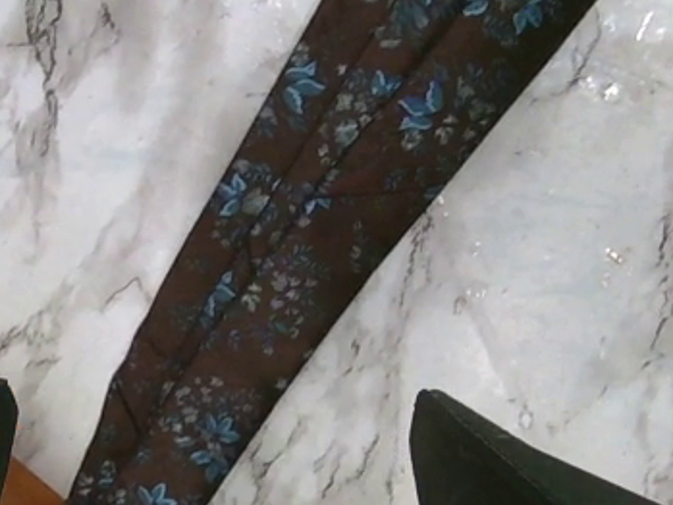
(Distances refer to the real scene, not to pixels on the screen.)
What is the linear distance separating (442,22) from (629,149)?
0.07 metres

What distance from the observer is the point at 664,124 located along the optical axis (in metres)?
0.24

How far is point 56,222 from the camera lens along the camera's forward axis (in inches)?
9.62

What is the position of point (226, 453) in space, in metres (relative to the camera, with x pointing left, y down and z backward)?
(0.034, 0.063, -0.230)

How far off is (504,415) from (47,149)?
17.3 centimetres

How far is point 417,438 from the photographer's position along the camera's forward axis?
0.472 ft

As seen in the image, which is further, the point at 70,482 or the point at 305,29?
the point at 70,482

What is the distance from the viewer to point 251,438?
0.773 ft

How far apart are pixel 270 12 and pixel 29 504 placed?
17.9cm

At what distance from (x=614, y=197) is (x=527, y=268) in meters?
0.03

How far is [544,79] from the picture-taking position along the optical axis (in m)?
0.24

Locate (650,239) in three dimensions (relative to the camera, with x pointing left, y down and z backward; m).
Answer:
(-0.095, -0.003, -0.245)

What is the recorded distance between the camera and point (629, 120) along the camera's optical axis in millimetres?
240

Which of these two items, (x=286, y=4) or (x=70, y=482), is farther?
(x=70, y=482)

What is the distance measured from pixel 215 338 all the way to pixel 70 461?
7.6 cm

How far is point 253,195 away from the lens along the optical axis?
0.24 meters

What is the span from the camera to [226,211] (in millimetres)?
239

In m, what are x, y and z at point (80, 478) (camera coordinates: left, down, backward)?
(0.089, 0.079, -0.249)

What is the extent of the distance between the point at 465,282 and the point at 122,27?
0.14 metres

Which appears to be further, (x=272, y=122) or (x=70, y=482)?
(x=70, y=482)

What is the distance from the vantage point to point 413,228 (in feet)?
0.80
